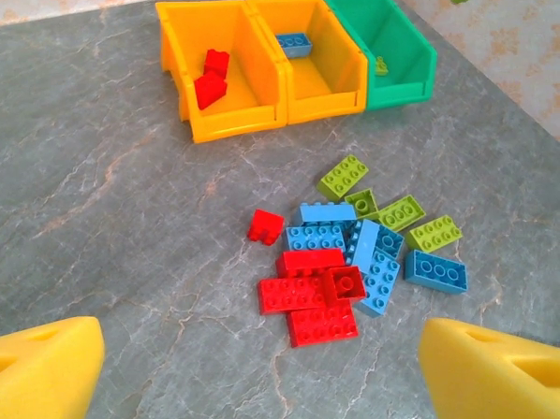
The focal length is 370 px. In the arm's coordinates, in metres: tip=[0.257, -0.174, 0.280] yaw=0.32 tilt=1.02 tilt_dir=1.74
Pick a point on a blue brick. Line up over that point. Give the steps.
Blue brick: at (427, 269)
Spot straight below the gripper: (191, 396)
Offset right in the image ~ 0.249 m
Offset up in the image ~ 0.127 m
Image right, in the arm's axes = (cos(yaw), sin(yaw)) = (cos(0.32), sin(0.32)) = (0.949, 0.315)
Image up, in the arm's axes = (-sin(yaw), cos(yaw)) = (-0.315, 0.949)
Move = offset right * image right + offset up * image up = 0.249 * (0.949, 0.315) + 0.127 * (-0.315, 0.949) = (0.196, 0.199) m
Goal = tip + move = (0.257, -0.174) + (0.196, 0.199) = (0.453, 0.025) m
Distance to move = sqrt(0.196**2 + 0.199**2) = 0.279 m
Lined up before the move (within 0.02 m)? 0.279 >= 0.02, so no
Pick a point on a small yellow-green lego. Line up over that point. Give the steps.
Small yellow-green lego: at (440, 232)
Spot straight below the gripper: (191, 396)
Offset right in the image ~ 0.276 m
Offset up in the image ~ 0.175 m
Image right, in the arm's axes = (cos(yaw), sin(yaw)) = (cos(0.32), sin(0.32)) = (0.949, 0.315)
Image up, in the arm's axes = (-sin(yaw), cos(yaw)) = (-0.315, 0.949)
Move = offset right * image right + offset up * image up = 0.276 * (0.949, 0.315) + 0.175 * (-0.315, 0.949) = (0.207, 0.253) m
Goal = tip + move = (0.257, -0.174) + (0.207, 0.253) = (0.464, 0.079) m
Distance to move = sqrt(0.207**2 + 0.253**2) = 0.327 m
Lined up before the move (within 0.02 m)? 0.327 >= 0.02, so no
